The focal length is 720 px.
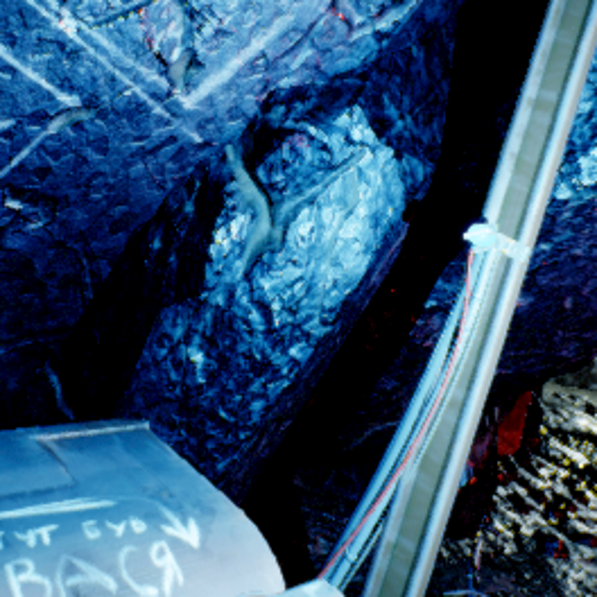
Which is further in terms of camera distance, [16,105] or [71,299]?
[71,299]

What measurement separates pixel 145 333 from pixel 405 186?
1.31 metres

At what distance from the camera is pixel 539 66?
2863 millimetres

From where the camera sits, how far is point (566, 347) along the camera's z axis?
4368 mm

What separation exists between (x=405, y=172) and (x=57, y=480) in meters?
1.86

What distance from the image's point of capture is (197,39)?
256 cm

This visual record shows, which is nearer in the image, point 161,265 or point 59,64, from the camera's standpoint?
point 59,64

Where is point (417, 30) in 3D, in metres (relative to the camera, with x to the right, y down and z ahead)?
(0.52, -1.19, 3.05)

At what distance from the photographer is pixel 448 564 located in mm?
5094

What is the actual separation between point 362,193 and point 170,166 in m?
0.83

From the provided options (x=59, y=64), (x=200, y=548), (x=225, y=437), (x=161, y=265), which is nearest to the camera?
(x=59, y=64)

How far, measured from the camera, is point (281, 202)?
304 cm

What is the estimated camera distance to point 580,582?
213 inches

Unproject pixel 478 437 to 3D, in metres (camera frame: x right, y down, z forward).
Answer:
(1.26, 0.93, 5.35)

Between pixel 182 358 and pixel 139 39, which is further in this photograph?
pixel 182 358

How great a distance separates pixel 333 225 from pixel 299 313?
0.41 metres

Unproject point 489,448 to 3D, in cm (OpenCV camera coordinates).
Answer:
(137, 103, 548)

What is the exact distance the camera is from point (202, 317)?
124 inches

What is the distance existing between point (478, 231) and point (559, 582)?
137 inches

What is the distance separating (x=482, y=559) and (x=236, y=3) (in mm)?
4279

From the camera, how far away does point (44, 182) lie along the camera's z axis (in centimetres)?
272

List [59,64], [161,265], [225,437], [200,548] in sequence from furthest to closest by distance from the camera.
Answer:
1. [225,437]
2. [161,265]
3. [200,548]
4. [59,64]

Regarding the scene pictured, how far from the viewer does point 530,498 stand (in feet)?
22.8
